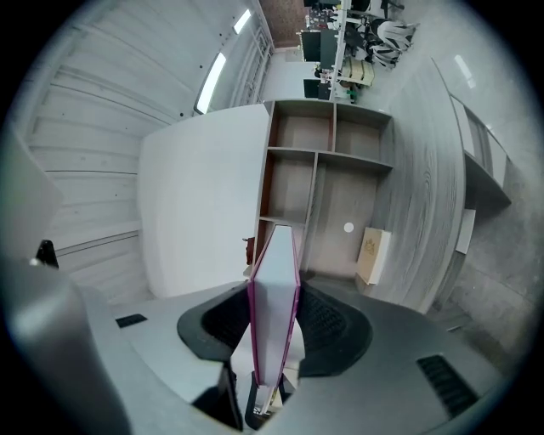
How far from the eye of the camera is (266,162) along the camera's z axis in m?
0.535

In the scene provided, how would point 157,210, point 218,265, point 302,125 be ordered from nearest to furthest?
point 302,125
point 218,265
point 157,210

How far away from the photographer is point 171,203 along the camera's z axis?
88.6 cm

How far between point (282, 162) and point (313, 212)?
0.299 m

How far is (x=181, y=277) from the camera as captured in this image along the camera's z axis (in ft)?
3.232

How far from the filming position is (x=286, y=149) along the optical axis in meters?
0.495

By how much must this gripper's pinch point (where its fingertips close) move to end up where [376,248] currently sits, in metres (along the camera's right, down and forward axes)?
(0.410, 0.063, 0.307)

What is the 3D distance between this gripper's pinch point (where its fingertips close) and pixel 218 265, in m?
0.868

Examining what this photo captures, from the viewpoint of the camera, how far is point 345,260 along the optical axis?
622mm

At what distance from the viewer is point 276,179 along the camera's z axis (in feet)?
2.110

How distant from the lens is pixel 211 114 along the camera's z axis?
0.702 meters

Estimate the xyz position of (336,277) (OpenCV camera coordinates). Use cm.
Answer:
(35.2, 33.1, 64.3)

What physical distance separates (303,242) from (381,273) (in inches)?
13.76

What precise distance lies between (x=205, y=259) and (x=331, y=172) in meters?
0.995

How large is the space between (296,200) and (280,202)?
0.079 m

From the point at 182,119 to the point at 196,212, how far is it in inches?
70.65

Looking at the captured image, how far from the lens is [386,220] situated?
43.3cm

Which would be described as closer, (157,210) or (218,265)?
(218,265)

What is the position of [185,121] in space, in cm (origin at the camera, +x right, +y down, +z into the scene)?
(-71.0, -79.1, 76.5)

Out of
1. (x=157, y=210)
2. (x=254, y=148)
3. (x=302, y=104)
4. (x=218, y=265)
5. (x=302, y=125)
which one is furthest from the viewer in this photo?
(x=157, y=210)

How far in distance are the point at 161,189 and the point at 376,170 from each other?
1.517m

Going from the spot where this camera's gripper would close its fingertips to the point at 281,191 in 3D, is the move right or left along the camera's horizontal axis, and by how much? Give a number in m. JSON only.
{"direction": "right", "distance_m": 0.049}

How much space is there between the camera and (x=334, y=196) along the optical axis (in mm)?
594

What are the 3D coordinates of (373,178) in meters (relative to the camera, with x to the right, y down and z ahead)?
(0.503, -0.201, 0.534)

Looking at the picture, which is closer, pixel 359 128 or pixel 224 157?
pixel 359 128

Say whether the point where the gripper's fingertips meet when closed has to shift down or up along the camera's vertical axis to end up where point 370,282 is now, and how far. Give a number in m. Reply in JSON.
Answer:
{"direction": "down", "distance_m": 0.204}

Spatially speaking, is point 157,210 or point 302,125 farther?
point 157,210
